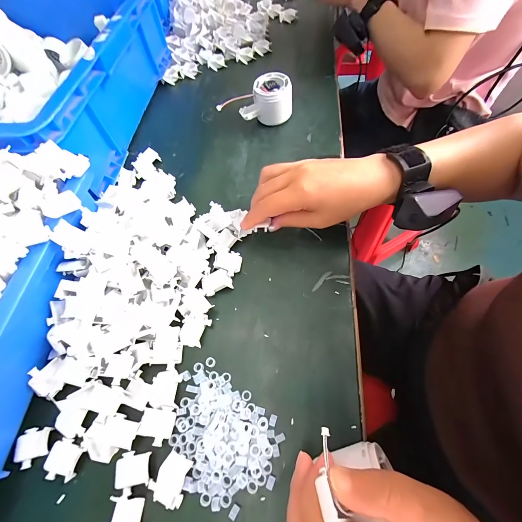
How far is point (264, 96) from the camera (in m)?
0.38
